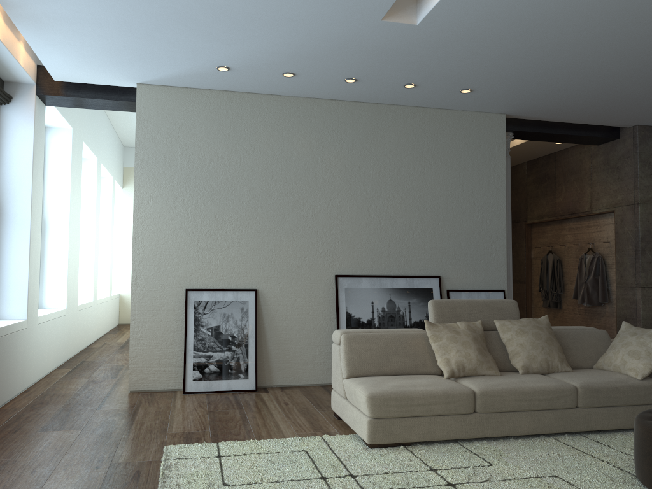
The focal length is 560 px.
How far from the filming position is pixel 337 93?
581cm

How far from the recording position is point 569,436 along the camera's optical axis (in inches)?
156

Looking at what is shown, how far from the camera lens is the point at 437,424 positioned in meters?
3.75

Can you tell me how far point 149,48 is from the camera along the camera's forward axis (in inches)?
184

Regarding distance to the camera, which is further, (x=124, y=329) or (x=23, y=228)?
(x=124, y=329)

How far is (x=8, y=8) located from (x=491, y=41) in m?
3.59

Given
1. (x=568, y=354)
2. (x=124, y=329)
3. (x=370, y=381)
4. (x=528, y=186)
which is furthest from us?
(x=124, y=329)

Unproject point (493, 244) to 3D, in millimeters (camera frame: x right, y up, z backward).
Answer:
(1878, 4, -6345)

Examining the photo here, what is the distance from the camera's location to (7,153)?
18.0 feet

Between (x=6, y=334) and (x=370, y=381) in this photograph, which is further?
(x=6, y=334)

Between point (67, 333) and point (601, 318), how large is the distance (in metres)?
7.01

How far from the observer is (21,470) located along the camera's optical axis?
325 centimetres

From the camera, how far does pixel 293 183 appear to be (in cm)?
585

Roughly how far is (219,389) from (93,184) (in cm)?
529

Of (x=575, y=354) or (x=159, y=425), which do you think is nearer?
(x=159, y=425)

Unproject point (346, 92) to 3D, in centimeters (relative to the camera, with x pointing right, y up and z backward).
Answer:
(20, 155, -576)

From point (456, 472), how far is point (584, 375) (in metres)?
1.65

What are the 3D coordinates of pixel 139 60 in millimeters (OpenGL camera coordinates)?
(-1638, 1610, -4950)

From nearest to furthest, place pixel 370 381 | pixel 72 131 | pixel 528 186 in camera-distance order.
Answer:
pixel 370 381, pixel 72 131, pixel 528 186

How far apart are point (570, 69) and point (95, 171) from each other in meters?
7.28

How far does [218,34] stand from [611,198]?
5.46 m

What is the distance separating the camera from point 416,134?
6.20 meters

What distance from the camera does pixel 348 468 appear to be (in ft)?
10.7
